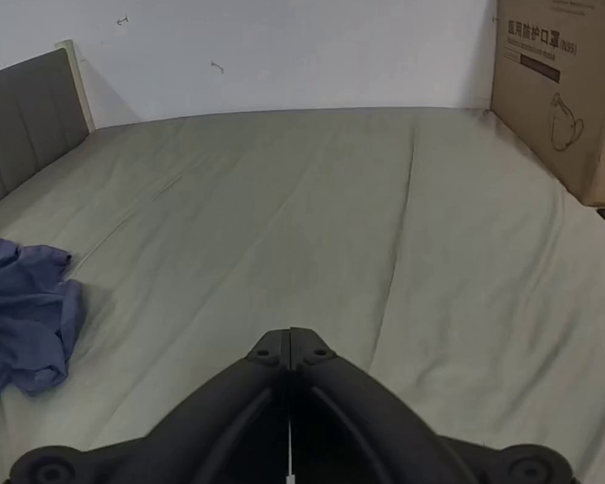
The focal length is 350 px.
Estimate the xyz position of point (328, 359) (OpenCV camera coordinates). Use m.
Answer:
(0.007, 0.033, 0.094)

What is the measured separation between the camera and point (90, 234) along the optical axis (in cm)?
58.3

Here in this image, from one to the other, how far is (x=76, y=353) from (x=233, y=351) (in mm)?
213

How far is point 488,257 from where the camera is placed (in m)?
0.473

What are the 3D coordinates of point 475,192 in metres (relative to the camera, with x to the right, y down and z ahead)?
(0.336, -0.087, 0.608)

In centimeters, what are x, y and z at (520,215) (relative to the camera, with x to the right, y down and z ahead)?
(39.3, -3.6, 54.2)

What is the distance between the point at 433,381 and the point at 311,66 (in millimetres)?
976

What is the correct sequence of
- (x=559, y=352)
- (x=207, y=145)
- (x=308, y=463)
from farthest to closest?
(x=207, y=145), (x=559, y=352), (x=308, y=463)

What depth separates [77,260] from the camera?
52.4 cm

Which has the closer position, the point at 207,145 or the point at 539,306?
the point at 539,306

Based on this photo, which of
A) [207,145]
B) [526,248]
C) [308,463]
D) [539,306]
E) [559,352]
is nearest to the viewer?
[308,463]

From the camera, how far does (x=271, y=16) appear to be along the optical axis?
2.970 feet

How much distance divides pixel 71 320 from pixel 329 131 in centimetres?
74.4

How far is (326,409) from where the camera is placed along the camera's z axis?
78 millimetres

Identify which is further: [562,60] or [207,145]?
[207,145]

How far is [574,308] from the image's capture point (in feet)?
1.229

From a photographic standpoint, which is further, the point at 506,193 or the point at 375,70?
the point at 375,70

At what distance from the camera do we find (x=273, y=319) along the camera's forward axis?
1.384ft

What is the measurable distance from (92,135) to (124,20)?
0.451 meters

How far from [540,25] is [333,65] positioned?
2.084 ft

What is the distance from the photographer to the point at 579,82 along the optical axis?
0.511 meters

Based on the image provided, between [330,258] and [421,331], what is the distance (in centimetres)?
17.1

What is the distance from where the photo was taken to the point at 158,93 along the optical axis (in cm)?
109.0
